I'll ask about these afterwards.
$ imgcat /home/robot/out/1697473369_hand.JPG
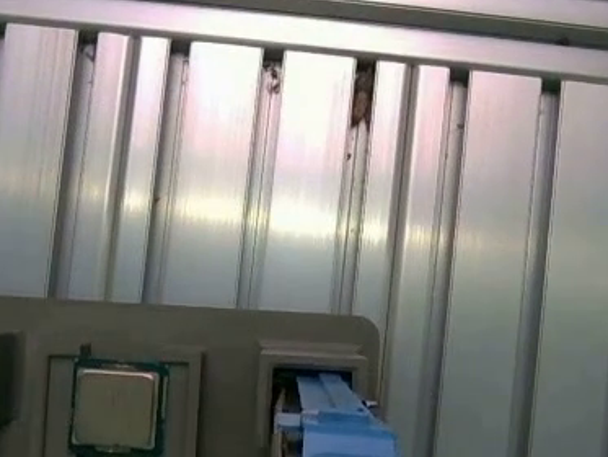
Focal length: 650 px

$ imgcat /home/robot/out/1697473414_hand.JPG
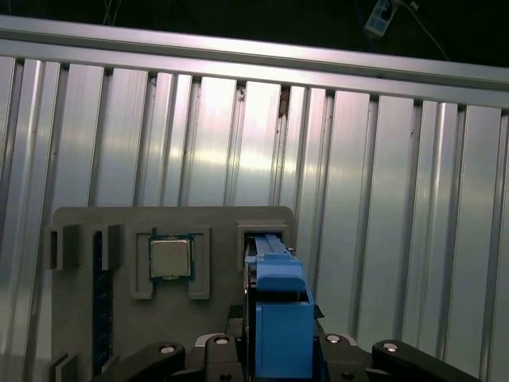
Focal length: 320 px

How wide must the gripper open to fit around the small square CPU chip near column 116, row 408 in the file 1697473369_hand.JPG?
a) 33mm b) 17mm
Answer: a
